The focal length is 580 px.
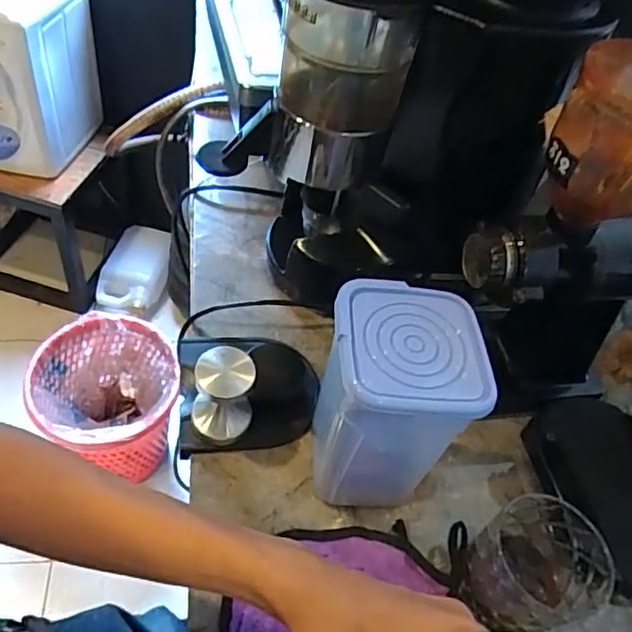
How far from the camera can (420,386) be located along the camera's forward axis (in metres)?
0.40

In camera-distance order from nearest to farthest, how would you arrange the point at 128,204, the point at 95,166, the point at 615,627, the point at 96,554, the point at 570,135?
the point at 96,554
the point at 570,135
the point at 615,627
the point at 95,166
the point at 128,204

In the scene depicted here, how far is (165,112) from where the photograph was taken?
35.73 inches

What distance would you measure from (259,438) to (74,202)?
4.821ft

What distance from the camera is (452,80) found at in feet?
1.72

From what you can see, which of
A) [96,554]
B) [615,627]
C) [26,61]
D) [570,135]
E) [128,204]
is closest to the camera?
[96,554]

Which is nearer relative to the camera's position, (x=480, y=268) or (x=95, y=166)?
(x=480, y=268)

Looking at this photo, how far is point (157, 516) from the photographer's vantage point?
319 mm

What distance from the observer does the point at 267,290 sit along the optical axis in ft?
2.25

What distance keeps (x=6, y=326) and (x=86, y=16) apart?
0.93 m

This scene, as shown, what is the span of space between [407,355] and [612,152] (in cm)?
22.4

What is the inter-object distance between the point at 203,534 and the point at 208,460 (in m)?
0.22

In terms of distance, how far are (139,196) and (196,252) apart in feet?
3.56

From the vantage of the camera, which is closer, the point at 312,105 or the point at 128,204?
the point at 312,105

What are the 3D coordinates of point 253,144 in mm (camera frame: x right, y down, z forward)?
(-62, -173, 565)

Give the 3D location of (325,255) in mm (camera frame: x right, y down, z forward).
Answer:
(10, -65, 613)

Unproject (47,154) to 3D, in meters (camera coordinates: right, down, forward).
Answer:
(-0.683, -0.412, 1.403)

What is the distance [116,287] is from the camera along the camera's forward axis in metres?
1.72

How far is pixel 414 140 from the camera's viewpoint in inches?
24.72

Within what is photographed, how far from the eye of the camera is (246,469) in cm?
54.0

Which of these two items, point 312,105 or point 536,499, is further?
point 312,105

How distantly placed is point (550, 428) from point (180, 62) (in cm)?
119.3

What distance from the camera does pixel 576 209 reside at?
478 millimetres
